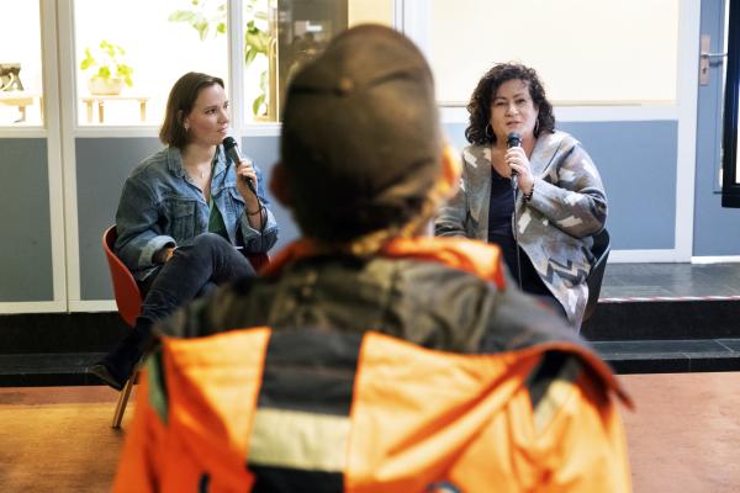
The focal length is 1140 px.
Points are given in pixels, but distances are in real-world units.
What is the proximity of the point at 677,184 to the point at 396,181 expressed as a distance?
224 inches

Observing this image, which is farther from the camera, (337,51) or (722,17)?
(722,17)

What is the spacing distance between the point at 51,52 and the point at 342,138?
433 centimetres

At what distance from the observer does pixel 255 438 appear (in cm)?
102

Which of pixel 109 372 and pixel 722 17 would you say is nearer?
pixel 109 372

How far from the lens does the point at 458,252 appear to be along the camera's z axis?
3.57 feet

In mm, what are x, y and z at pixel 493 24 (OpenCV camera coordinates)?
(691, -1241, 6359)

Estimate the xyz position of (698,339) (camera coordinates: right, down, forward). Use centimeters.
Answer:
(155, 44, 538)

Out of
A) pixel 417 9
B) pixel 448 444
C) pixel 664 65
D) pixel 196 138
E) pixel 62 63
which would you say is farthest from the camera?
pixel 664 65

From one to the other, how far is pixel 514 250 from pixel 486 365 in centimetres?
269

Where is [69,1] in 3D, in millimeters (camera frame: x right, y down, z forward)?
(-1328, -1083, 5043)

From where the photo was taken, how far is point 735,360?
16.4ft

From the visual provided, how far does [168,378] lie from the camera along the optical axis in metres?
1.10

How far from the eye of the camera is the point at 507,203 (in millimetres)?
3756

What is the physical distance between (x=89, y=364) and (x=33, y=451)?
98cm

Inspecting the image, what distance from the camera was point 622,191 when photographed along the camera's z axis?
21.0ft

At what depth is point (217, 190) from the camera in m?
4.09

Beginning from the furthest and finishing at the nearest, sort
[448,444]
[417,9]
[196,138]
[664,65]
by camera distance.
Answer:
[664,65]
[196,138]
[417,9]
[448,444]

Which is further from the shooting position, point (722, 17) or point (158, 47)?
point (722, 17)

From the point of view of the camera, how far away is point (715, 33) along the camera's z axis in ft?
21.4

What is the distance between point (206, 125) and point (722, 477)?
7.02 ft

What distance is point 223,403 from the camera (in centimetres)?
103

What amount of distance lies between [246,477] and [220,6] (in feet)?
14.3
